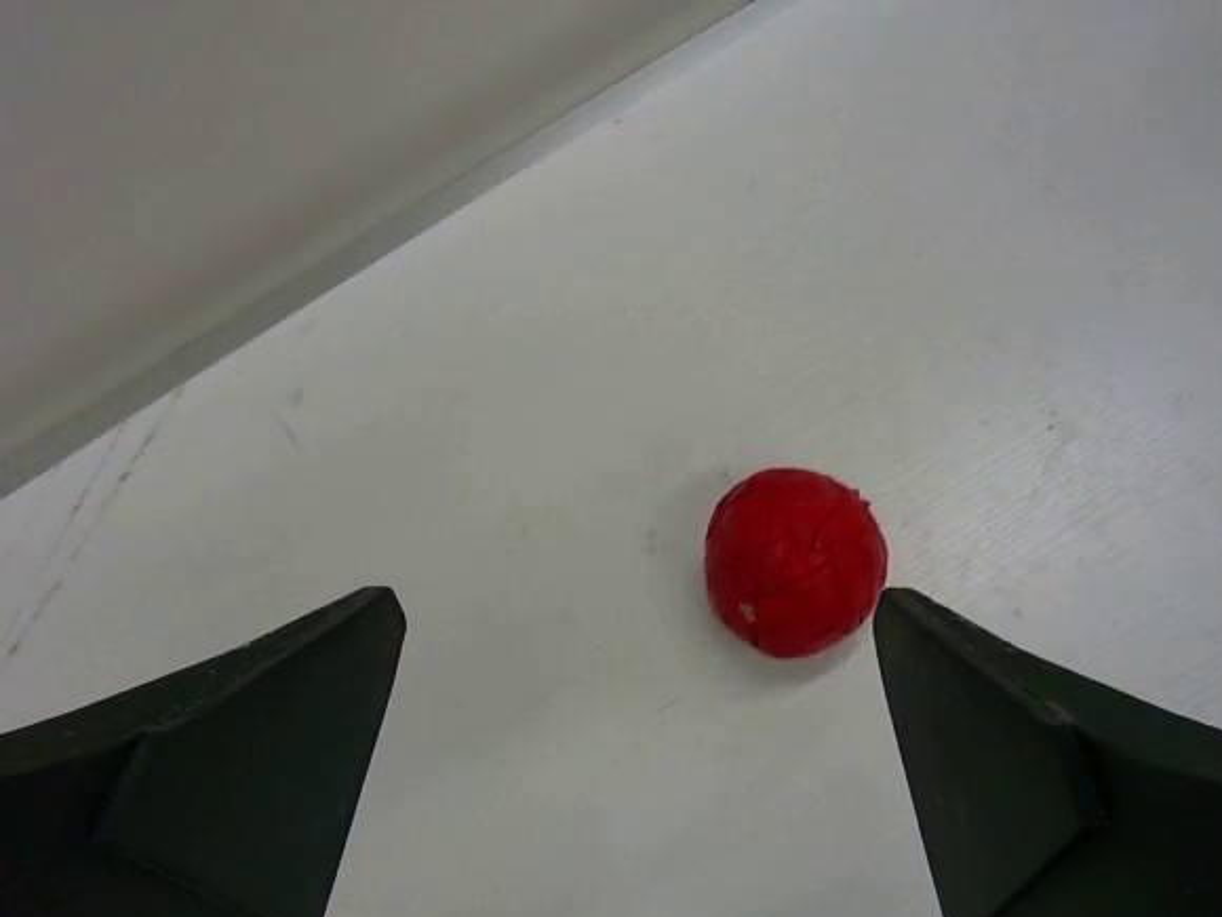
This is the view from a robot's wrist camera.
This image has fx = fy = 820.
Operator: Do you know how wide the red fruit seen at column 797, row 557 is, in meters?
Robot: 0.064
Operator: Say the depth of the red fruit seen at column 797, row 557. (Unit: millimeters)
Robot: 277
